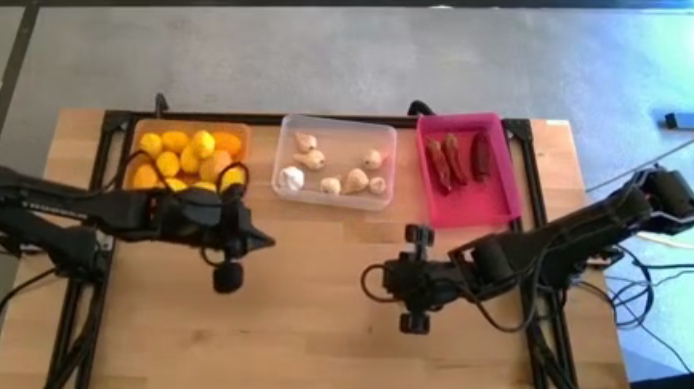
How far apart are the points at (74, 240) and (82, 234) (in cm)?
1.8
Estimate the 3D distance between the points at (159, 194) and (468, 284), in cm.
47.9
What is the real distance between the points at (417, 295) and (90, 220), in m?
0.490
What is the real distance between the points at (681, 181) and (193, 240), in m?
0.710
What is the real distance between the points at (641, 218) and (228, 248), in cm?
59.6
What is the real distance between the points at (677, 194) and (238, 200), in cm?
61.8
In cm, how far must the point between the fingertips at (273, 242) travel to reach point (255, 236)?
3.9
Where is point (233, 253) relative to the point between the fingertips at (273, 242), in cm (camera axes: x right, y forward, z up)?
-6.4, -5.6, -1.5
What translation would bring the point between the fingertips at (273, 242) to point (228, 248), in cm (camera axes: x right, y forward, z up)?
-7.1, -6.2, -0.6
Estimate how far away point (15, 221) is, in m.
0.802
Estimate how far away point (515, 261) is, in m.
0.693
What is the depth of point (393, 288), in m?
0.793
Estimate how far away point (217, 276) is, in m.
0.850
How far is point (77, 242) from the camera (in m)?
0.902
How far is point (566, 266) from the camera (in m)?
0.888
